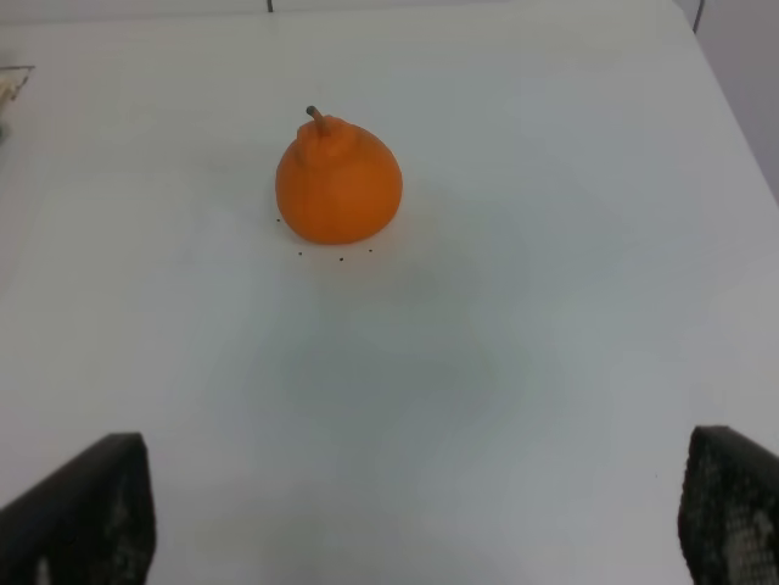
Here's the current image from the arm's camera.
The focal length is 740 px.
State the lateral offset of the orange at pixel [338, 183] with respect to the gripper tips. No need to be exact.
It comes to 1 in left.
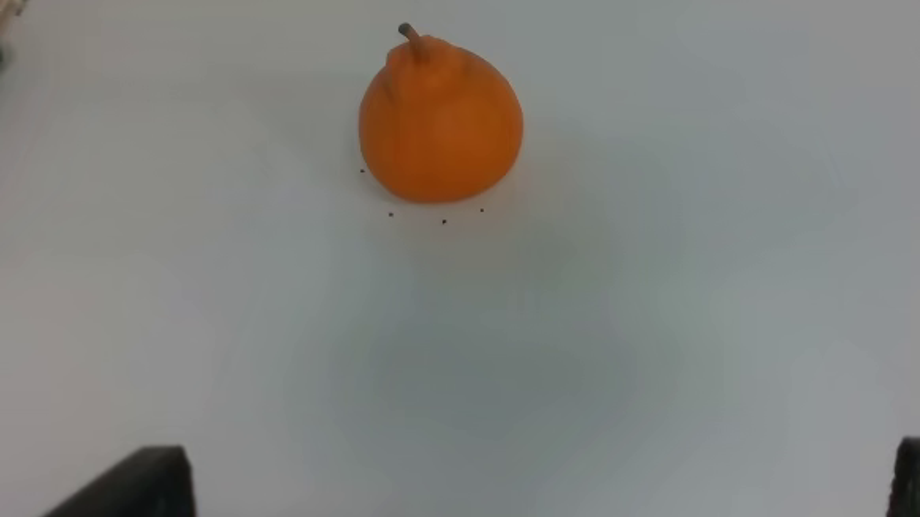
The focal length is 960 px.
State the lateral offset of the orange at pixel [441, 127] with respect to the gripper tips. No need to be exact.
It comes to 1 in left.
